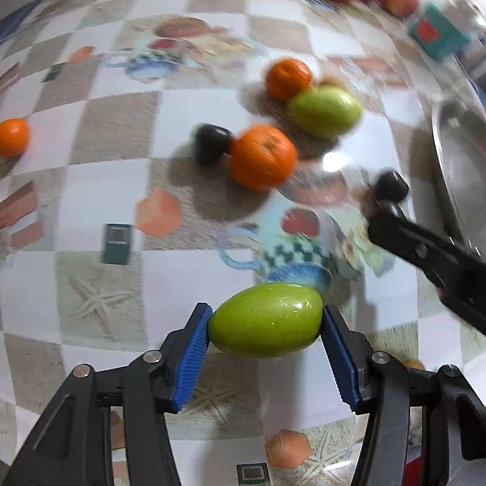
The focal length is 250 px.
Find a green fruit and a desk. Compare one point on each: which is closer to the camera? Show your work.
Green fruit: pixel (265, 320), depth ≈ 10.4 cm
Desk: pixel (115, 126), depth ≈ 14.6 cm
Comparison: 10.4 < 14.6
Answer: green fruit
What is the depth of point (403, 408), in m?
0.05
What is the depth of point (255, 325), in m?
0.10
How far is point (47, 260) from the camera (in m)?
0.12
